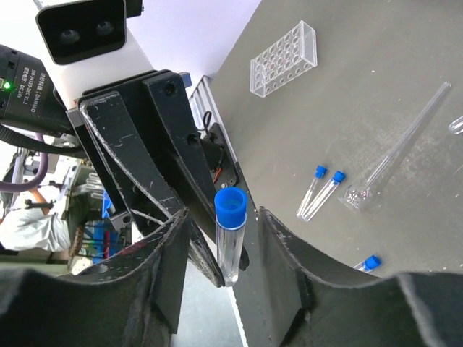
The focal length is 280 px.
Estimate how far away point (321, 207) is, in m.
0.404
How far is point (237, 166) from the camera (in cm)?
59.5
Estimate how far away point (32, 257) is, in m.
2.895
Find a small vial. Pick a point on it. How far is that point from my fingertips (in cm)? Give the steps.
Where the fingertips would meet: at (224, 214), depth ≈ 14.9 cm
Small vial: at (230, 200), depth ≈ 10.9 cm
Ahead = object depth - fingertip depth = 10.9 - 14.9 = -4.0 cm
Right of the fingertips ≈ 0.3 cm
Down from the fingertips ≈ -1.1 cm
Total distance = √(ahead² + right² + down²) = √((-4.0)² + 0.3² + (-1.1)²) = 4.2 cm
